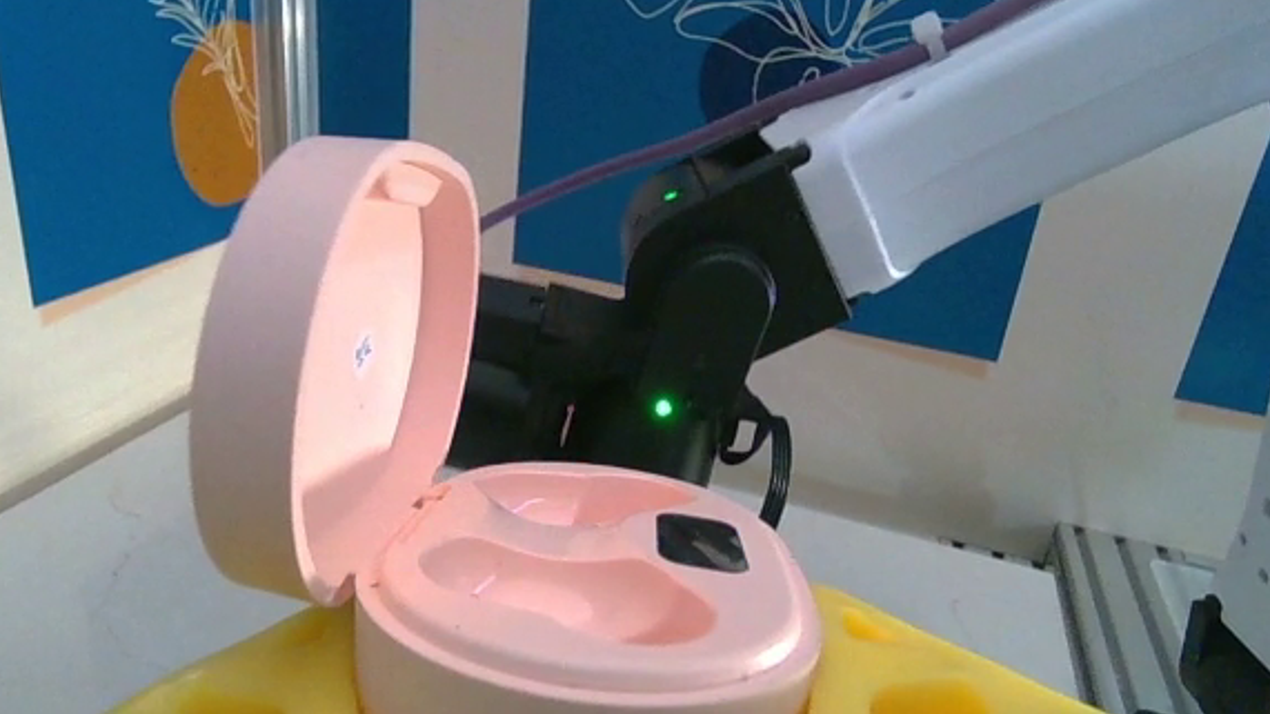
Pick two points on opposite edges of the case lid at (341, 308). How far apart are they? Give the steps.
True size ≈ 3.8 cm
Endpoints: (285, 591), (376, 140)
Apparent size = √((376 − 285)² + (591 − 140)²) = 460 px
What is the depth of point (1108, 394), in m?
0.662
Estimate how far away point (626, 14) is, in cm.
70.2
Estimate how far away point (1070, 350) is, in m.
0.662
